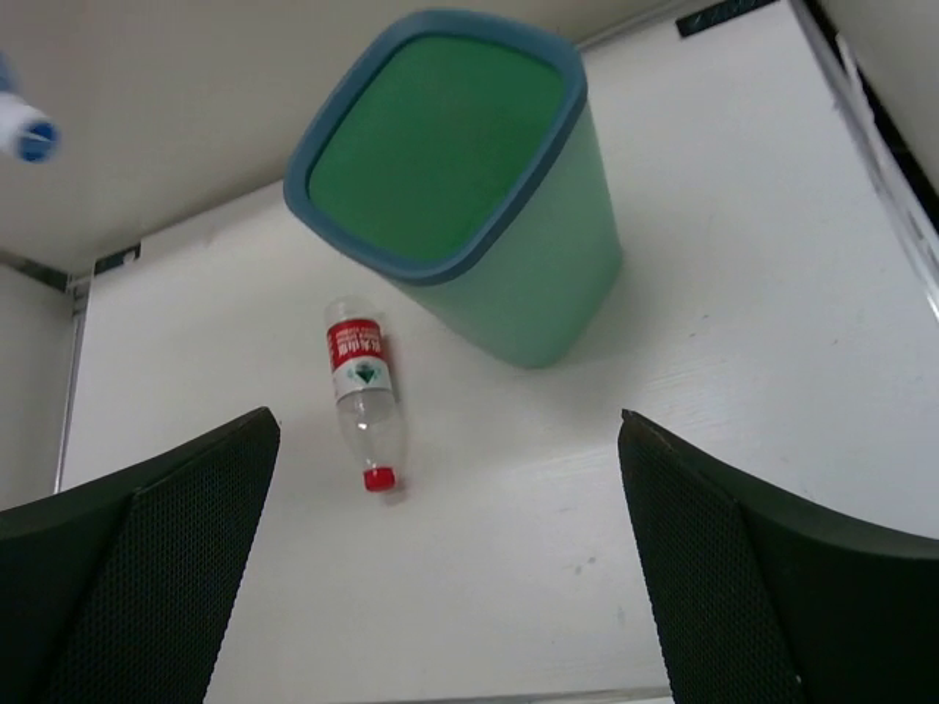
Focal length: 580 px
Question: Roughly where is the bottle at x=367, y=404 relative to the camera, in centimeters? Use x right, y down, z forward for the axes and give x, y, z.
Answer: -11.0, 4.6, 61.6

